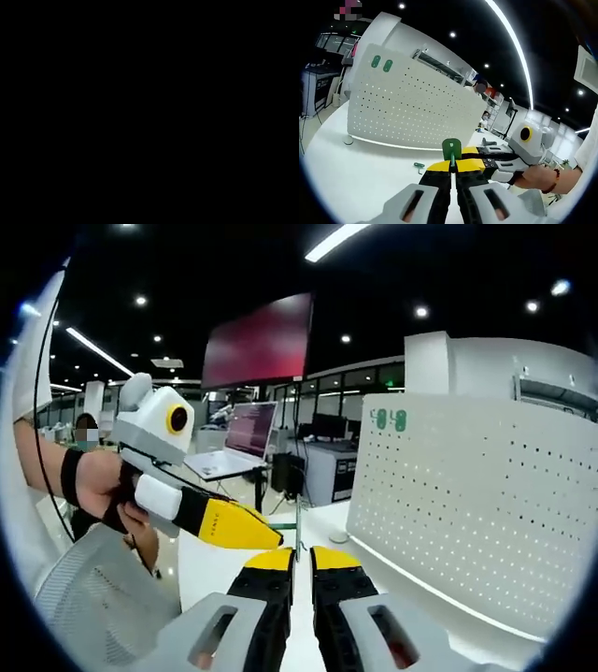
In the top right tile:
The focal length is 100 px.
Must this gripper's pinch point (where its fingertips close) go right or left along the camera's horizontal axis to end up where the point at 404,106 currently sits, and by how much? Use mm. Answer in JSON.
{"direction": "left", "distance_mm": 178}

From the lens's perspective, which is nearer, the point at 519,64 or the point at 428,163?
the point at 428,163

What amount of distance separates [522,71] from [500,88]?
226.9 cm

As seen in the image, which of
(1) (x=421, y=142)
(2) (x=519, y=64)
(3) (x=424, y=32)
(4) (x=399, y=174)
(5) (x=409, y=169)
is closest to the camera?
(4) (x=399, y=174)

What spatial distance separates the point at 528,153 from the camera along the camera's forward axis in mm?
117

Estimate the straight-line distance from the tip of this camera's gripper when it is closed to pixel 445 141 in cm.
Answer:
1.6

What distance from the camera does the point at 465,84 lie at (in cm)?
332.1

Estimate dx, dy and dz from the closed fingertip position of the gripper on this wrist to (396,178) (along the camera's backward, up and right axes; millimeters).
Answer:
(-107, -156, -173)

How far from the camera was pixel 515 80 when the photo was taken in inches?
127.11

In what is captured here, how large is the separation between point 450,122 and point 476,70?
3.95 m

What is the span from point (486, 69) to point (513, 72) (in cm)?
113.9

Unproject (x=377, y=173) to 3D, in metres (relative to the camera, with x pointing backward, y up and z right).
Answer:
(-0.202, -0.187, -0.230)

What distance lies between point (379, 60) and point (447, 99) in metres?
0.33

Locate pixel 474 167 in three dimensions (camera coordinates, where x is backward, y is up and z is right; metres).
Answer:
(-0.079, -0.049, 0.021)

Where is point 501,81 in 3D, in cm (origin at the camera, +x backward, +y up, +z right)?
(-394.2, 153.4, 229.5)

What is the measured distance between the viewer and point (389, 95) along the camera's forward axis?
0.30m

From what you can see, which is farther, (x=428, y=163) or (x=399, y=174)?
(x=428, y=163)

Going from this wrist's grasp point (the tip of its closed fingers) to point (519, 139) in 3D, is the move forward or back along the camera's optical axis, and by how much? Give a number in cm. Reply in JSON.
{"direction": "forward", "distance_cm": 2.3}

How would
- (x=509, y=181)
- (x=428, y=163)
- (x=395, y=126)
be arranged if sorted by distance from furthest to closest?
(x=428, y=163) > (x=395, y=126) > (x=509, y=181)

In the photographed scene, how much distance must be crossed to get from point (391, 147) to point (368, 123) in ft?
0.48

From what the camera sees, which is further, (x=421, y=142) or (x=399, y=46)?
(x=399, y=46)

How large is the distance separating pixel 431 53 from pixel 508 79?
3.15m

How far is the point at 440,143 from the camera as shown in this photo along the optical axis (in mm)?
527

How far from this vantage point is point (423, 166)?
35.5cm

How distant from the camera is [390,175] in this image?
23.0 centimetres

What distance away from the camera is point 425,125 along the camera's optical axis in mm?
435

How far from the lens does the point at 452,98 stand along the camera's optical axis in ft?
1.52
